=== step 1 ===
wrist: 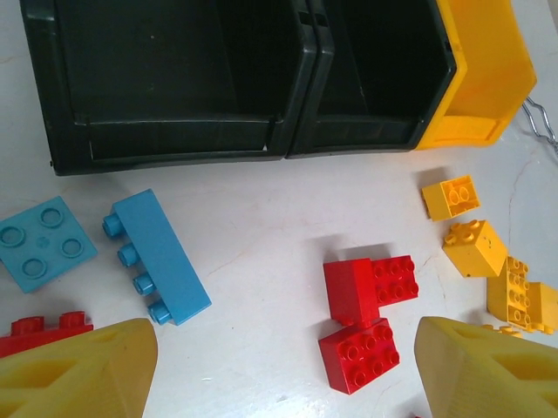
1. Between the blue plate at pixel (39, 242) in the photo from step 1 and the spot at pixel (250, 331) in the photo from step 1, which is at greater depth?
the spot at pixel (250, 331) in the photo from step 1
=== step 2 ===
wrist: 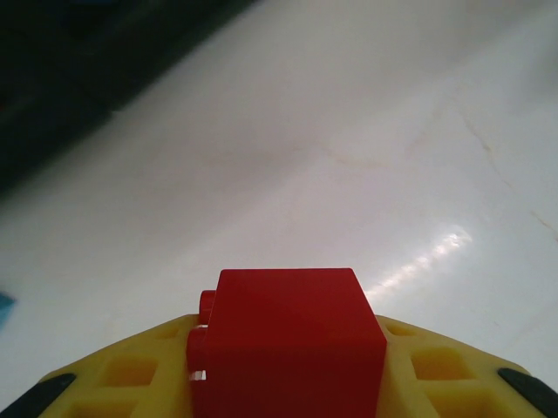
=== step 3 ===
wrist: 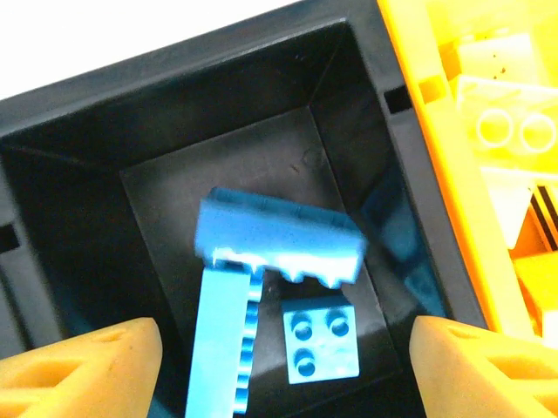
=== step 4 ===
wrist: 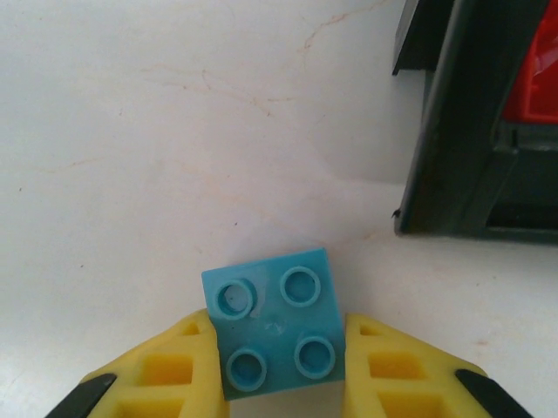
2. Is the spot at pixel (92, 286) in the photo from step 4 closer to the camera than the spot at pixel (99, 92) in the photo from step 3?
nope
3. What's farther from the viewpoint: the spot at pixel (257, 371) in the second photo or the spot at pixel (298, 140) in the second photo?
the spot at pixel (298, 140) in the second photo
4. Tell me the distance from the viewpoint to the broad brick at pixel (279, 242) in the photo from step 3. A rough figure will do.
roughly 12 cm
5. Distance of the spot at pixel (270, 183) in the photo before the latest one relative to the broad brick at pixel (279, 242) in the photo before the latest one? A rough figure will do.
roughly 5 cm
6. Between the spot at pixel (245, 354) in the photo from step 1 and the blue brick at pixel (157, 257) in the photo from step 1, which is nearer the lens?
the blue brick at pixel (157, 257) in the photo from step 1
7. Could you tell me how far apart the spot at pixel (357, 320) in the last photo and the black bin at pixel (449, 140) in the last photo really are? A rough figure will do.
roughly 5 cm
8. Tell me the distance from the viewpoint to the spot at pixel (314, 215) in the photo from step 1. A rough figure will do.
roughly 25 cm
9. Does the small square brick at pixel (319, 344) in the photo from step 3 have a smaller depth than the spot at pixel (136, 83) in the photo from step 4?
nope
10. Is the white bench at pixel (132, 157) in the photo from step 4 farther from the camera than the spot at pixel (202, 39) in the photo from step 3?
yep
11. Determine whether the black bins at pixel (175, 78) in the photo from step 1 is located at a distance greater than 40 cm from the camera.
nope
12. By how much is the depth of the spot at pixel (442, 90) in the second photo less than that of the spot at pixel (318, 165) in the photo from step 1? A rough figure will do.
7 cm
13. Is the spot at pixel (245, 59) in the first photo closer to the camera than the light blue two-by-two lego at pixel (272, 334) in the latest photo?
nope
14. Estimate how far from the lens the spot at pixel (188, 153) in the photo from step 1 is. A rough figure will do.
roughly 18 cm
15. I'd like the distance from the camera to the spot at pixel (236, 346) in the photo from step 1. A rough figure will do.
roughly 20 cm
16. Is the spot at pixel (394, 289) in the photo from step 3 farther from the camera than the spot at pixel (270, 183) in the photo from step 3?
nope
